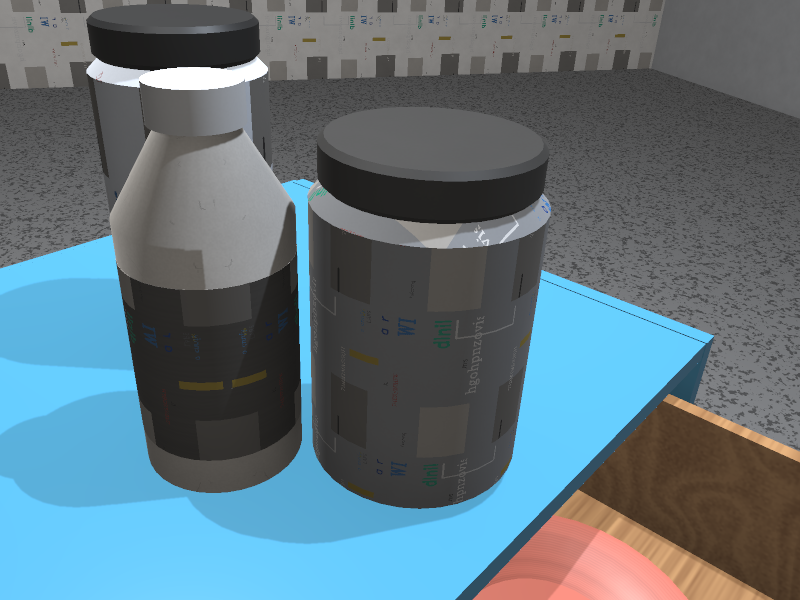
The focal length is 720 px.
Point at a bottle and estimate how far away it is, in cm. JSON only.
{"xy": [209, 288], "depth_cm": 21.3}
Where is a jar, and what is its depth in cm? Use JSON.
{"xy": [422, 299], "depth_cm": 20.2}
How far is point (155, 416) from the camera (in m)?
0.242
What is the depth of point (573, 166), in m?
2.484
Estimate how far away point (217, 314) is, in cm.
21.8
